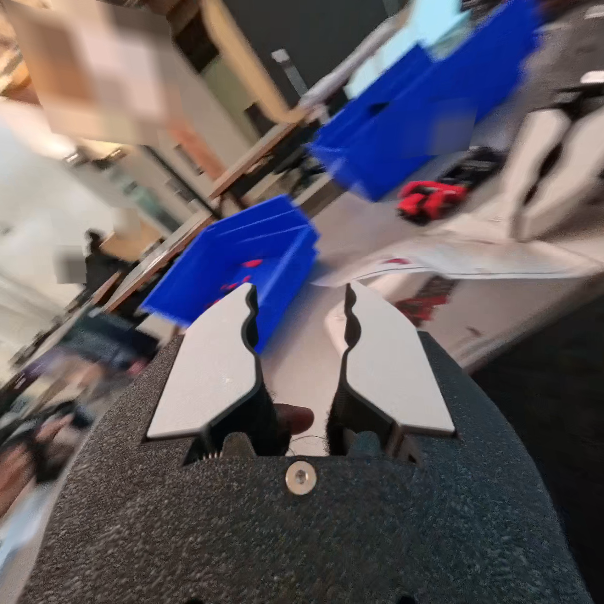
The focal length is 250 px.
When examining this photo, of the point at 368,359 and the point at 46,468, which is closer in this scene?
the point at 368,359

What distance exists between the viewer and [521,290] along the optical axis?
0.191 m

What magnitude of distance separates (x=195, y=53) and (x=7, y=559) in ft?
20.173

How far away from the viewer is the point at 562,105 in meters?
0.181

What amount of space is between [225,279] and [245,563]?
0.557m

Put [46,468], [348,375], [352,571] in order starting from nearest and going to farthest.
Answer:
[352,571]
[348,375]
[46,468]

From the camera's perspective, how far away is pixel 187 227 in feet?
6.355

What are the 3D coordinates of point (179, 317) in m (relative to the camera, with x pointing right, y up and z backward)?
(-0.247, -0.032, -0.510)

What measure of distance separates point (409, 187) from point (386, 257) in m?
0.105

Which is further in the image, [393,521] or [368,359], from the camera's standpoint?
[368,359]

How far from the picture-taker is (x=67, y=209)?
3.868m

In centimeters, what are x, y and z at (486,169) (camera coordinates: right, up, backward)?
(20.9, 15.0, -28.8)

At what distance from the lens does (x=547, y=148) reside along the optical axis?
184 millimetres

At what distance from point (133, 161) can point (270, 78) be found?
586.0 cm

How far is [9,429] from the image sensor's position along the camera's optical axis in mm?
438

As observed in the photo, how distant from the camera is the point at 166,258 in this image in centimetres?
167.8

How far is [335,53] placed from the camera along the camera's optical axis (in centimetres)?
46.7

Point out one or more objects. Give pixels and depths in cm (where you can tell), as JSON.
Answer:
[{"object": "car", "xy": [431, 199], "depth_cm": 28.9}, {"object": "larger blue bin", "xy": [408, 131]}, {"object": "small blue bin", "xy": [294, 235]}]
